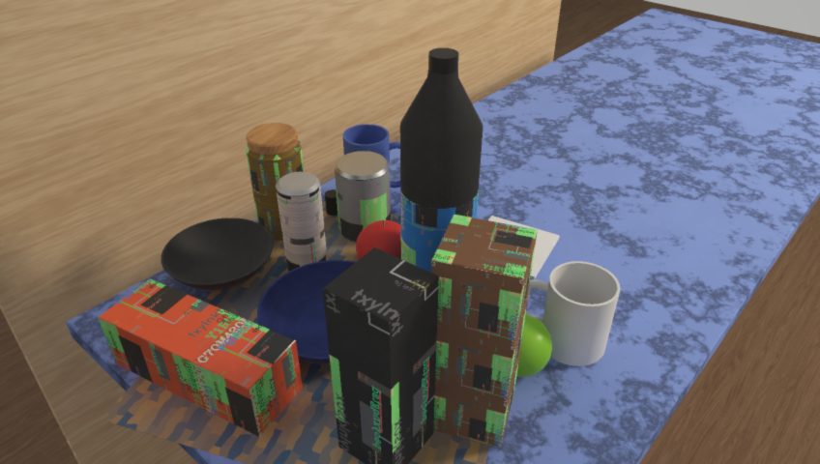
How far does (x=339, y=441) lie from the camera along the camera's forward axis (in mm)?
628

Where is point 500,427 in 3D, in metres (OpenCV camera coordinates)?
(0.086, 0.186, 0.616)

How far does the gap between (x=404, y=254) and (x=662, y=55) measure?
1022 millimetres

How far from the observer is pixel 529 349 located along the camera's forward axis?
670 millimetres

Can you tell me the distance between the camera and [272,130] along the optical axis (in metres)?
0.854

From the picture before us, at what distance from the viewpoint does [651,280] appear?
0.840 meters

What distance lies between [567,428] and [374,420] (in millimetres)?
211

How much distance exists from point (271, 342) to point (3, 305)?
2.001 ft

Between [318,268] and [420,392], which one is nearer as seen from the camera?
[420,392]

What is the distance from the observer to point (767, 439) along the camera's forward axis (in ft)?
5.692

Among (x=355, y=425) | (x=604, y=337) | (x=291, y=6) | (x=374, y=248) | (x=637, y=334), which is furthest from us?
(x=291, y=6)

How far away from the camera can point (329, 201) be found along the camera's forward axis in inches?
37.25

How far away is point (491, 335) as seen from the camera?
1.810ft

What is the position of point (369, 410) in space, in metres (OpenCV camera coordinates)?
(-0.035, 0.155, 0.564)

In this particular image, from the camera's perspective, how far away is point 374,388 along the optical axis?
541 mm

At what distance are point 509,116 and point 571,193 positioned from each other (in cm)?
27.9

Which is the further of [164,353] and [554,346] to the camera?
[554,346]
